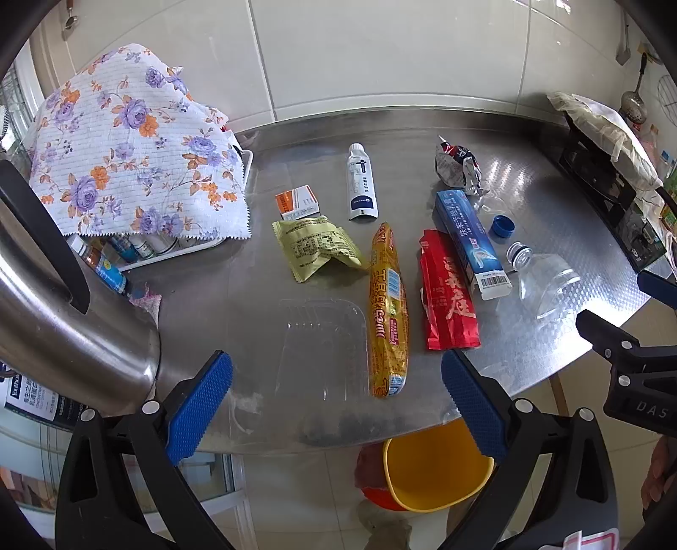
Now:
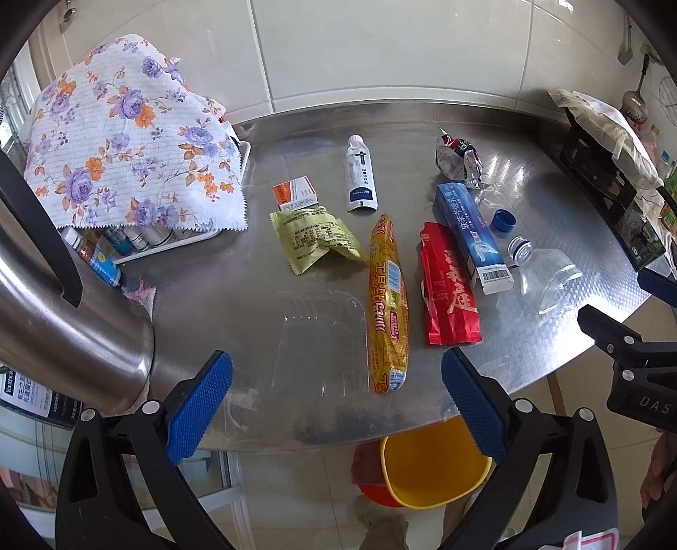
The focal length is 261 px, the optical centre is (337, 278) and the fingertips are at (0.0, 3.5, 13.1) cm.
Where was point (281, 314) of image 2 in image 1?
[284, 320]
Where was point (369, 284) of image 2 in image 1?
[369, 291]
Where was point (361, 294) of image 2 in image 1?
[362, 301]
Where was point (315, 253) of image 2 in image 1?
[317, 261]
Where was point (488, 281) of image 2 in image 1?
[487, 287]
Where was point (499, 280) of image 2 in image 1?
[497, 286]
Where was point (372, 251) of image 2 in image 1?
[373, 259]
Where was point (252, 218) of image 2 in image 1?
[255, 226]
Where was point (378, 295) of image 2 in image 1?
[378, 303]
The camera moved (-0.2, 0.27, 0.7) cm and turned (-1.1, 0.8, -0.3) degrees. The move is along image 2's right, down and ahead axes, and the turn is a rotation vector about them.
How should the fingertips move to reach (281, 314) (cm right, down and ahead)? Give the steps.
In image 1: (284, 320)
Lens distortion: small
Without the rotation = (284, 320) rotated by (1.1, -0.8, 0.3) degrees = (280, 315)
Parallax in x = 280 - 281 = -1 px, too small to triangulate
Estimated depth ~ 25.3 cm
Right of the camera ~ -5.6 cm
Down from the camera ~ 3.6 cm
From the fingertips = (right, down, depth) - fingertips = (-5.6, 3.6, 25.3) - (0.0, 3.5, 13.1) = (-5.6, 0.1, 12.2) cm
Would closing now pinch that exact spot? no
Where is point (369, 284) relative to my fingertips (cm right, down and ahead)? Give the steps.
In image 1: (369, 291)
Lens distortion: small
Without the rotation = (369, 291) rotated by (1.1, -0.8, 0.3) degrees = (365, 286)
Parallax in x = 365 - 369 = -4 px, too small to triangulate
Estimated depth ~ 24.5 cm
Right of the camera = (x - centre x) * depth / focal length = (369 - 337) * 24.5 / 261 = 3.0 cm
Down from the camera = (y - centre y) * depth / focal length = (284 - 278) * 24.5 / 261 = 0.6 cm
From the fingertips = (right, down, depth) - fingertips = (3.0, 0.6, 24.5) - (0.0, 3.5, 13.1) = (3.0, -2.9, 11.4) cm
Would closing now pinch that exact spot? no
